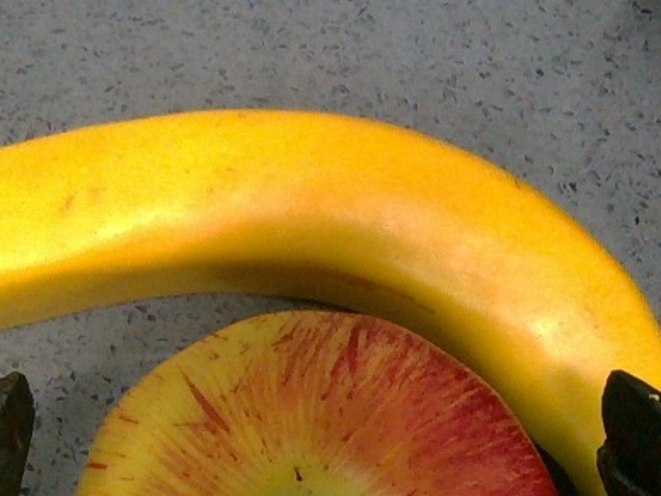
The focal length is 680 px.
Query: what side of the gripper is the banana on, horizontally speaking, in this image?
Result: right
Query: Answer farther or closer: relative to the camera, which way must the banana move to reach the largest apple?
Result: closer
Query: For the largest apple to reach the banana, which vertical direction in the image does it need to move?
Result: up
